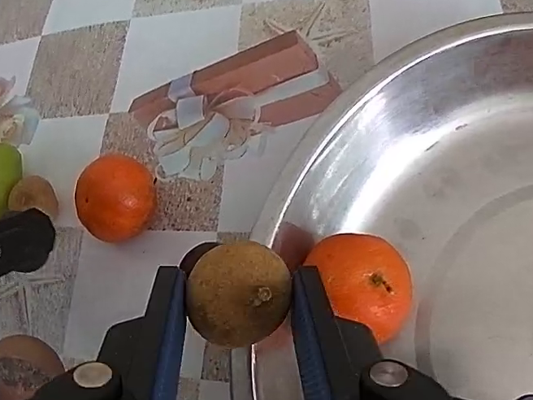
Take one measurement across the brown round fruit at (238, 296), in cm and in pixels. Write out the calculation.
Actual span ≈ 2.7 cm
Opposite edges: (235, 241), (242, 347)
Span in the image = sqrt((242 - 235)^2 + (347 - 241)^2) = 106 px
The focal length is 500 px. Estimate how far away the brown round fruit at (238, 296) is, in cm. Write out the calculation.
Depth = focal length * actual span / span in the image = 500 * 2.7 / 106 = 12.7 cm
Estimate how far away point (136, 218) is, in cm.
19.8
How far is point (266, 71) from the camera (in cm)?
23.4
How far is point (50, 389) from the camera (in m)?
0.073
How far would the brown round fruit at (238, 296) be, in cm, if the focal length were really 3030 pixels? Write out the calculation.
Depth = focal length * actual span / span in the image = 3030 * 2.7 / 106 = 77.2 cm
